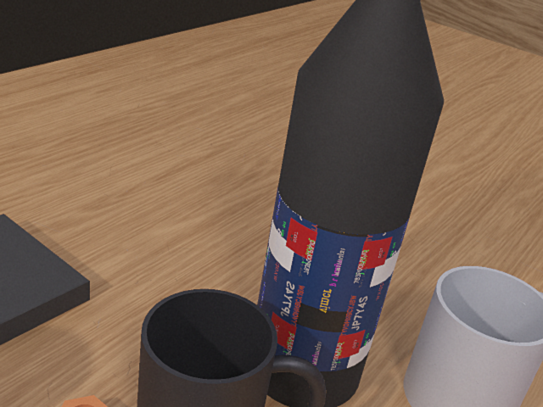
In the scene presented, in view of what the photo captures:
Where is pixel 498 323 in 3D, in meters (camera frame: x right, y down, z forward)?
(0.175, 0.092, 0.514)

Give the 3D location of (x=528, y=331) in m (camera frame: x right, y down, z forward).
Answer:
(0.189, 0.095, 0.493)

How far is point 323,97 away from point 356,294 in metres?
0.133

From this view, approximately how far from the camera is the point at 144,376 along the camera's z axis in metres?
0.377

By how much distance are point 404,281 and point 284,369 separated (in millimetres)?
265

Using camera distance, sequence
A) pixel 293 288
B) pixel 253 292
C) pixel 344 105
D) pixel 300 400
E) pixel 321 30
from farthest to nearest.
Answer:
pixel 321 30, pixel 253 292, pixel 300 400, pixel 293 288, pixel 344 105

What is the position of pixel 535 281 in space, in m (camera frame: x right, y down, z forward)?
(0.262, 0.077, 0.663)

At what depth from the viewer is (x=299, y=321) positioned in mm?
440

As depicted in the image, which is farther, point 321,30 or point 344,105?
point 321,30

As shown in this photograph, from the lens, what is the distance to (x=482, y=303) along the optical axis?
514 mm

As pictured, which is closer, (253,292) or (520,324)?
(520,324)

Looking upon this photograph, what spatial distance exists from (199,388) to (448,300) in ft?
0.762

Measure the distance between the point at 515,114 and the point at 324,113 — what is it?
0.775 metres

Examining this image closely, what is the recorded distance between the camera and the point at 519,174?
867mm

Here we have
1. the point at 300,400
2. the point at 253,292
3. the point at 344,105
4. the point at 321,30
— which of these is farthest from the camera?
the point at 321,30

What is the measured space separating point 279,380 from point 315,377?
0.260ft

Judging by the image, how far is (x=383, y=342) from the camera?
55.3 centimetres

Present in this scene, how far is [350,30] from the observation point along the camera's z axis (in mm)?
364

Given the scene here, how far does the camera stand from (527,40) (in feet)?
8.851

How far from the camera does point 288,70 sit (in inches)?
42.14

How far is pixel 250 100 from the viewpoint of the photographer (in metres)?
0.945

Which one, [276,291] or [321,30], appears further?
[321,30]

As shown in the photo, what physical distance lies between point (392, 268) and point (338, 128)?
11.7cm
